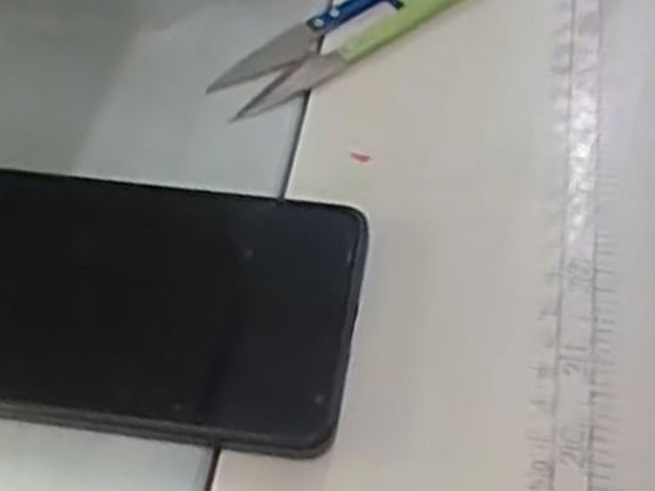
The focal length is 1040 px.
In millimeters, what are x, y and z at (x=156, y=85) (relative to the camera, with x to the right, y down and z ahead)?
(-58, -54, 347)

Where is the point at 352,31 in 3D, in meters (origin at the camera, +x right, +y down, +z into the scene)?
(0.009, -0.075, 0.358)

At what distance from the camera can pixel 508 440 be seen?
277 millimetres

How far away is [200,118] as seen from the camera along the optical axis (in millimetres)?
349

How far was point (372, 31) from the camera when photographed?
0.36 metres

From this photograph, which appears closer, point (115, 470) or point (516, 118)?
point (115, 470)

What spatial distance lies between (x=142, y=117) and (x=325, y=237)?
0.08m

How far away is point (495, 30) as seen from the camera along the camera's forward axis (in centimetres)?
35.6

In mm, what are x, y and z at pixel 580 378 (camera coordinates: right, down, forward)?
(69, 36, 285)

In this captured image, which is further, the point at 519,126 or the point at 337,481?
the point at 519,126

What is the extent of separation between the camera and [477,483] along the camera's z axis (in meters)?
0.27

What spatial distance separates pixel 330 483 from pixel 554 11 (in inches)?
7.37

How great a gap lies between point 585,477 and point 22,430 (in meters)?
0.15

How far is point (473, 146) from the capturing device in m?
0.33

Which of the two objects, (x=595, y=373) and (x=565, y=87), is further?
(x=565, y=87)

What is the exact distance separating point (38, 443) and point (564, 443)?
0.14 metres

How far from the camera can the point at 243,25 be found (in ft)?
1.19

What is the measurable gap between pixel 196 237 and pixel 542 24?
5.70 inches

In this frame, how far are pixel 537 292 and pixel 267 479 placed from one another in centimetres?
9.4

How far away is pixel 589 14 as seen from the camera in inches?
14.38

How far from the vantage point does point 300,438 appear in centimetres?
27.1
